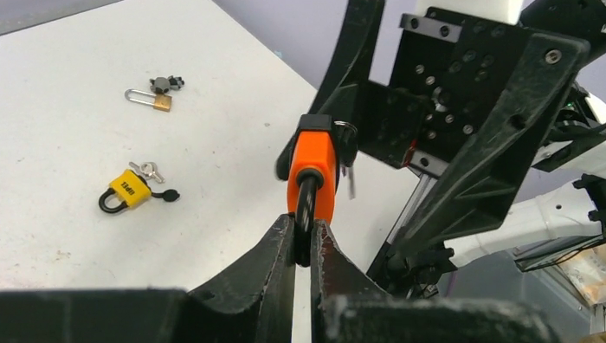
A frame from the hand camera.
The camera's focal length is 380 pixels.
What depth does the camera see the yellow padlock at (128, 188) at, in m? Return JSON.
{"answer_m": 0.535}
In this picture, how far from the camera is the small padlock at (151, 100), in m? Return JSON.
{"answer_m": 0.656}
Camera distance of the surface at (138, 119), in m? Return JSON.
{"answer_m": 0.630}
